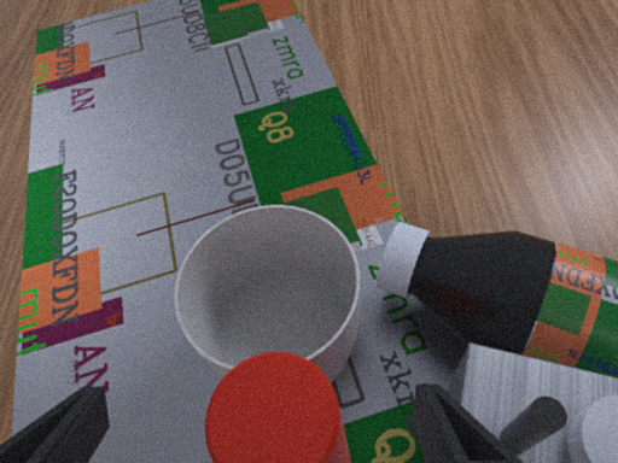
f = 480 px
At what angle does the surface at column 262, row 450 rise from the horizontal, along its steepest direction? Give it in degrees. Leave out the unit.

0

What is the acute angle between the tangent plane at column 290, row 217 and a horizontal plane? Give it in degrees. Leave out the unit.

90

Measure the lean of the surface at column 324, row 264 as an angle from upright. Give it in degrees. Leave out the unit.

6

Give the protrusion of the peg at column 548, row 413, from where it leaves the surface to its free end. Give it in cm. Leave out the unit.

2.9

